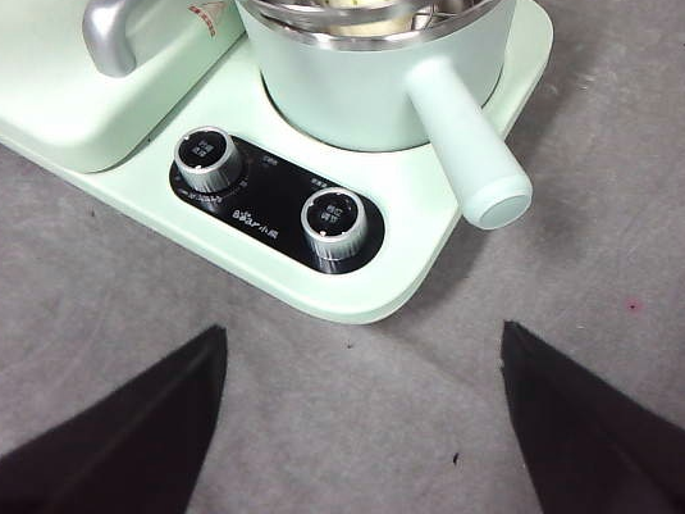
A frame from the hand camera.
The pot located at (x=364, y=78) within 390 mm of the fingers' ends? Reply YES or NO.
YES
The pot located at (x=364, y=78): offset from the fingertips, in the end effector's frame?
right by 1 mm, up by 27 mm, forward by 181 mm
